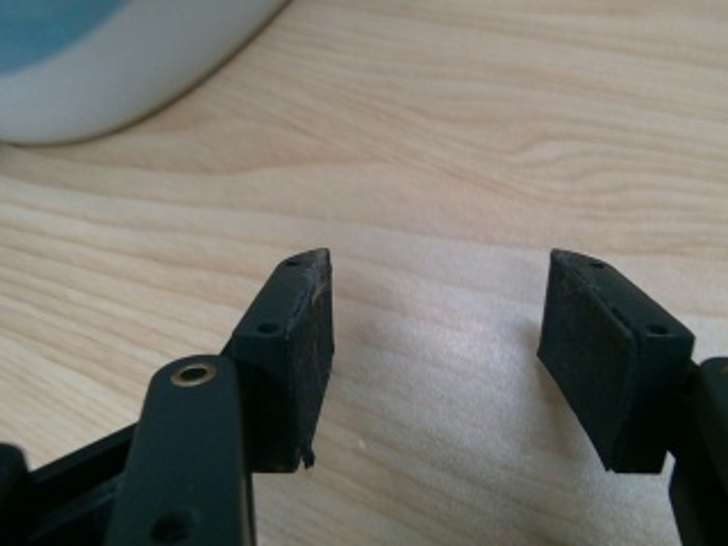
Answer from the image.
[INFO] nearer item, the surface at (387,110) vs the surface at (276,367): surface at (276,367)
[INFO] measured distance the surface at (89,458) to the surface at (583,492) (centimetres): 8.4
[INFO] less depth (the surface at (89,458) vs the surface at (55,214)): surface at (89,458)
